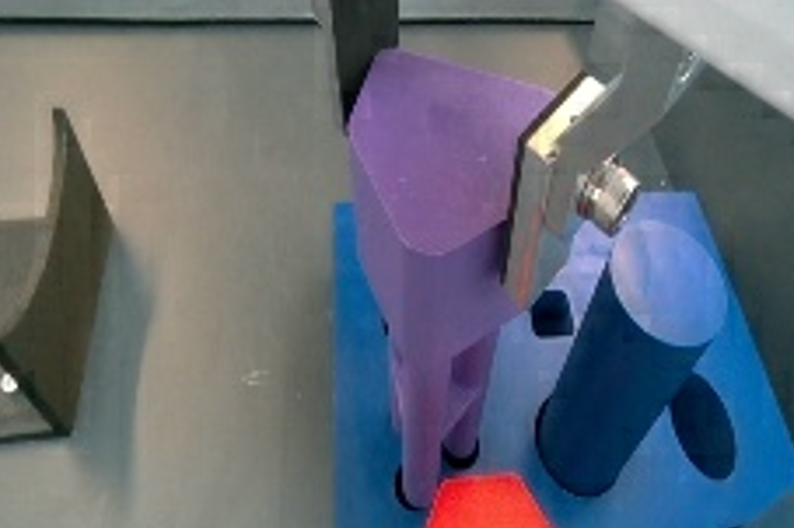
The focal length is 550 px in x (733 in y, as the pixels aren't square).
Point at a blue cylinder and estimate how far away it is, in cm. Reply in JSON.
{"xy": [659, 302], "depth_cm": 18.1}
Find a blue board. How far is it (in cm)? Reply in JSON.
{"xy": [666, 522], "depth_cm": 25.1}
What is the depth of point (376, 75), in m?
0.15
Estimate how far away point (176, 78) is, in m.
0.44
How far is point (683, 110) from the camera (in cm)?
43.0
